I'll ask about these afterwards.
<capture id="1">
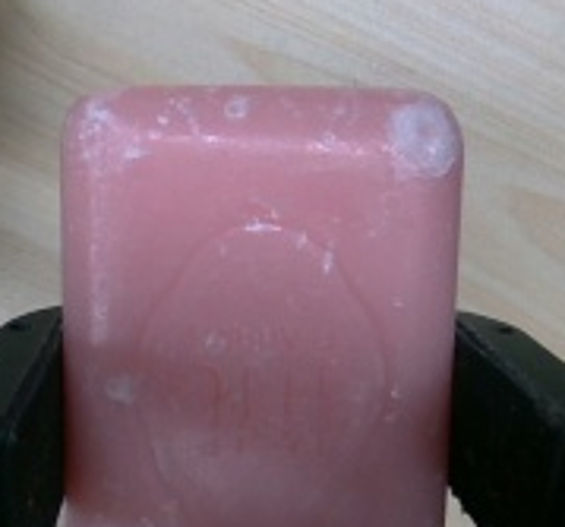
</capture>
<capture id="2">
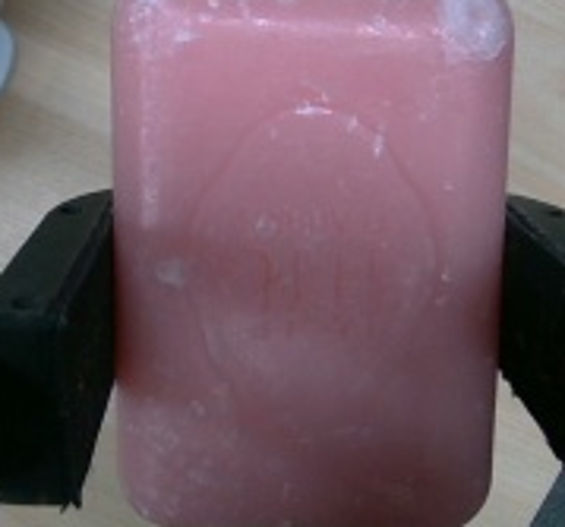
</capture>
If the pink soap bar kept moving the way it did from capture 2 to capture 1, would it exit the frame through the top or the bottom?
the bottom
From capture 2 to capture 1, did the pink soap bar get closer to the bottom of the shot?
yes
